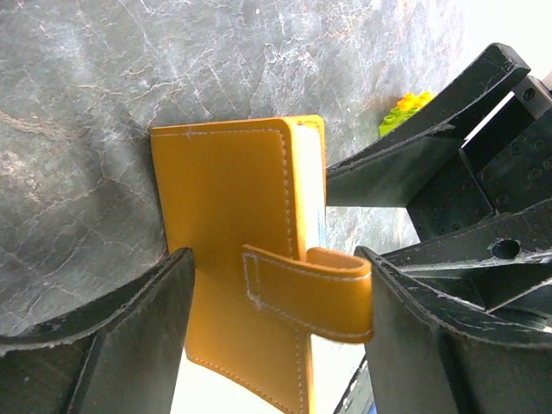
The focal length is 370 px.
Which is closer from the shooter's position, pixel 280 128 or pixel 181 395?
pixel 280 128

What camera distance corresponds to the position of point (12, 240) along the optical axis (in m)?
0.119

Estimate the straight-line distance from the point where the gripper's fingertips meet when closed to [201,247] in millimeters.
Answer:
29

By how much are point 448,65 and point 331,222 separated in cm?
32.1

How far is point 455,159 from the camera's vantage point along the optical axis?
197 mm

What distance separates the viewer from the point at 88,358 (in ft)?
0.214

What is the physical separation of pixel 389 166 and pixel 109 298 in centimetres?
14.8

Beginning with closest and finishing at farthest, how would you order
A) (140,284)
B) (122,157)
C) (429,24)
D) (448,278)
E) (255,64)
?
1. (140,284)
2. (122,157)
3. (448,278)
4. (255,64)
5. (429,24)

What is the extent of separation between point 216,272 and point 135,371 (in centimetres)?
6.3

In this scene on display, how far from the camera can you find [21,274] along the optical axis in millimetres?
122

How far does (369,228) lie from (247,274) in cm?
21.2

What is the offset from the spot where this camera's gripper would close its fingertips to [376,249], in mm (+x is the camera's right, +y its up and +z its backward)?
(94, -20, -195)

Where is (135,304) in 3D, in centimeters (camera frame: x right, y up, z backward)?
(-3.3, -2.3, -8.8)

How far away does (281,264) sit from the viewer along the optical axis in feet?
0.404

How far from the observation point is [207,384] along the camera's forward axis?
0.193 m

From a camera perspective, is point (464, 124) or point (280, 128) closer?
point (280, 128)

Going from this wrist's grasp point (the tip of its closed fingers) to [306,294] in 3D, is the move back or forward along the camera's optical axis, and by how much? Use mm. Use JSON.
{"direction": "back", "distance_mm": 30}

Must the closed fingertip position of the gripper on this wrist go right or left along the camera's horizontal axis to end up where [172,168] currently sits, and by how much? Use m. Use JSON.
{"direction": "left", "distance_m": 0.040}

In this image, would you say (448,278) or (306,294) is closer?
(306,294)

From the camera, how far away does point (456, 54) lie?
489mm

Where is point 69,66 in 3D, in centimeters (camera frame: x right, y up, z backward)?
(-7.1, 4.8, -12.7)

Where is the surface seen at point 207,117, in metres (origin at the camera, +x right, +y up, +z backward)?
(-0.032, 0.042, -0.176)

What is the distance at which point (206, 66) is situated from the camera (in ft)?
0.566

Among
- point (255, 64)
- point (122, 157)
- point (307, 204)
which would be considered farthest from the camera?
point (255, 64)

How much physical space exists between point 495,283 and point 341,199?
84mm

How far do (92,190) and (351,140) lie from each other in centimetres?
20.1

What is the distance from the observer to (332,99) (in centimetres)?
26.1
